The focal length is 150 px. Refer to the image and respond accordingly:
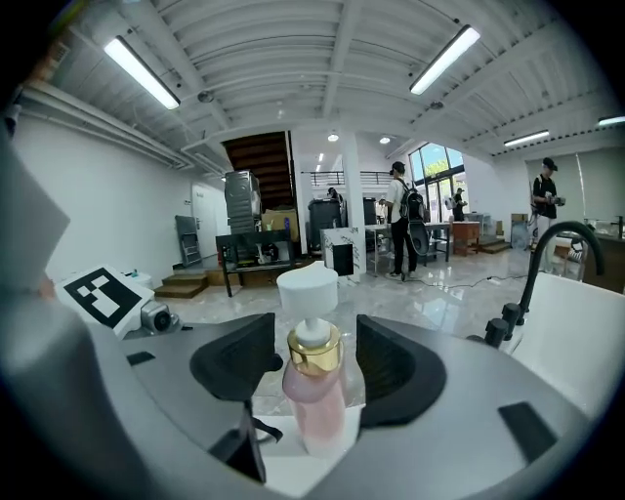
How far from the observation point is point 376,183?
7640mm

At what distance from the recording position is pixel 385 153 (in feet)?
23.041

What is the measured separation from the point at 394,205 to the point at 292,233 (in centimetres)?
154.2

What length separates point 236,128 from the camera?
1.888 meters

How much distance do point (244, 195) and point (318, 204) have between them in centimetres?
128.6

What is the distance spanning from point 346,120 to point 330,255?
227.9 centimetres

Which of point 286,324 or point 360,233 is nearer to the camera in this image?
point 286,324

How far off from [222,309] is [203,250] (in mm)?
2751

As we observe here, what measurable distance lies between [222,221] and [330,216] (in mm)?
3902

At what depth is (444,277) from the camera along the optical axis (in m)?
1.662

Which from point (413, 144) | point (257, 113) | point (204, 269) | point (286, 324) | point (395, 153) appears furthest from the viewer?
point (395, 153)

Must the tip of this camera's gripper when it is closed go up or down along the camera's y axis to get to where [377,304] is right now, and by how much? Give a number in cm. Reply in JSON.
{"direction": "down", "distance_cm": 56.7}

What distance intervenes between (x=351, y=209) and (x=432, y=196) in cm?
621.8

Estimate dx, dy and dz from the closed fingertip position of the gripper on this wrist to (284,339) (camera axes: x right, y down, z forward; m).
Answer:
(-0.213, 0.698, 0.925)

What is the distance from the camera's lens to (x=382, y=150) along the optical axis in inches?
274.78

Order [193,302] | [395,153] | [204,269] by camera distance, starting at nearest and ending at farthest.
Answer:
1. [193,302]
2. [204,269]
3. [395,153]

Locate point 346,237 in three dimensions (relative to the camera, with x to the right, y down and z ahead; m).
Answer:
(0.418, -0.076, 1.812)

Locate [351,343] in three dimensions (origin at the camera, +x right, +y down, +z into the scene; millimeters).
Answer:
(275, 712, 924)

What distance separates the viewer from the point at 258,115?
1.910 m

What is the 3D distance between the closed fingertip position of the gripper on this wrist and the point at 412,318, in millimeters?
1425

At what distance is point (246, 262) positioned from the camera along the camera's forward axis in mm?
2163

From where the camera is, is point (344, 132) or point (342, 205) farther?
point (342, 205)

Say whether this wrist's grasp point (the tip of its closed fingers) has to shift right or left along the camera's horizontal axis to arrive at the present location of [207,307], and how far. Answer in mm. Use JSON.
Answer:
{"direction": "left", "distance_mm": 1295}

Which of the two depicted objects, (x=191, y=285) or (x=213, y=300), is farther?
(x=191, y=285)

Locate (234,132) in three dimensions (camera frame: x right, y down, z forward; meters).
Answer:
(-1.301, -1.867, 1.954)

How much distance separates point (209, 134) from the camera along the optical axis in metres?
1.977

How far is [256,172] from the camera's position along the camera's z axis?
10.037 ft
